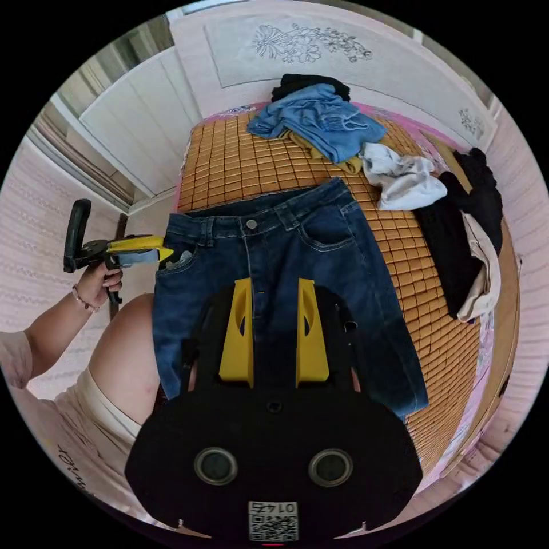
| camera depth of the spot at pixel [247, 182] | 32.4 cm. |
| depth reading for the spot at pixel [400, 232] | 28.9 cm. |
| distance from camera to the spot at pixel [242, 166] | 33.2 cm. |
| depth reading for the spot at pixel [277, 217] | 28.1 cm. |
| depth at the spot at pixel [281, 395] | 4.7 cm. |
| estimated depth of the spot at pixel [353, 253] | 26.8 cm. |
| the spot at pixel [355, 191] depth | 30.9 cm. |
